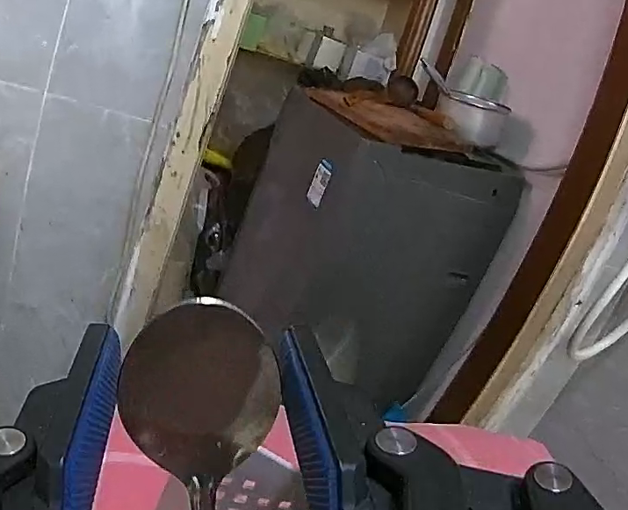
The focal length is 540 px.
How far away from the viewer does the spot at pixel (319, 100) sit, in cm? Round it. The camera is 131 cm from the spot at pixel (319, 100).
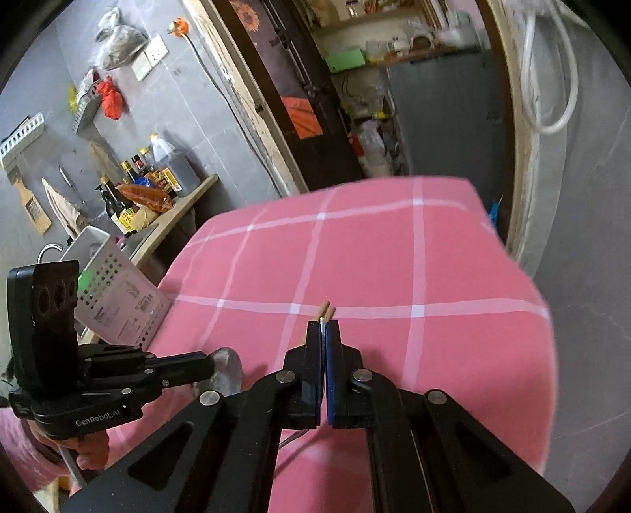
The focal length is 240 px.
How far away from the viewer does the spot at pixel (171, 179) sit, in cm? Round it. The camera is 66 cm from the spot at pixel (171, 179).
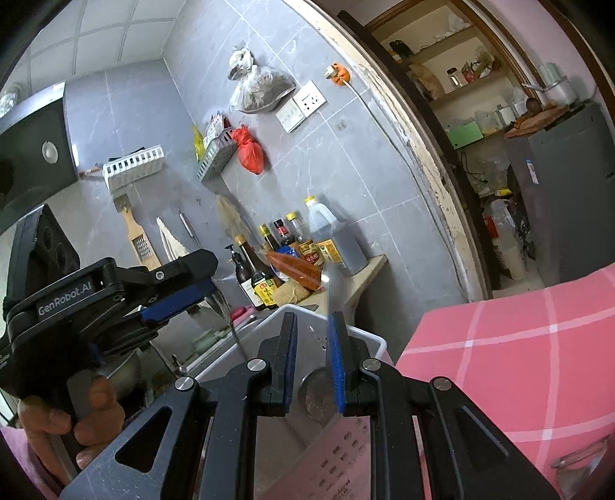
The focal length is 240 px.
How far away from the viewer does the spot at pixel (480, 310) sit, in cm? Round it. The camera is 24 cm from the spot at pixel (480, 310).
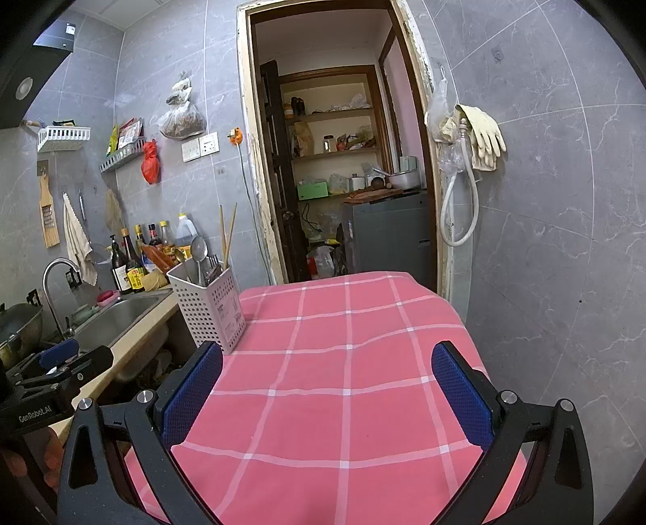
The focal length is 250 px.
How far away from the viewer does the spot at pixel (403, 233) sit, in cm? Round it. The camera is 132 cm from the spot at pixel (403, 233).
